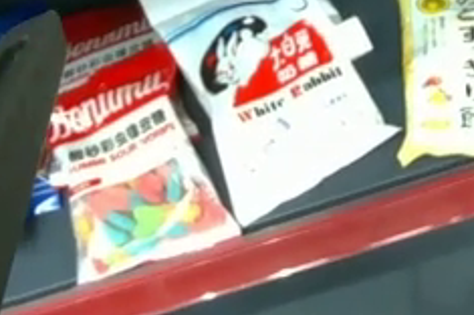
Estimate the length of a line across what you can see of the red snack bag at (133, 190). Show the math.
Real size ≈ 15.8 cm
Opposite edges: (89, 78), (160, 258)
Apparent size = √((160 − 89)² + (258 − 78)²) = 193 px
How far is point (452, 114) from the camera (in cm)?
47.8
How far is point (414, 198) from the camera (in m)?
0.477
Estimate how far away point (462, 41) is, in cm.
51.0
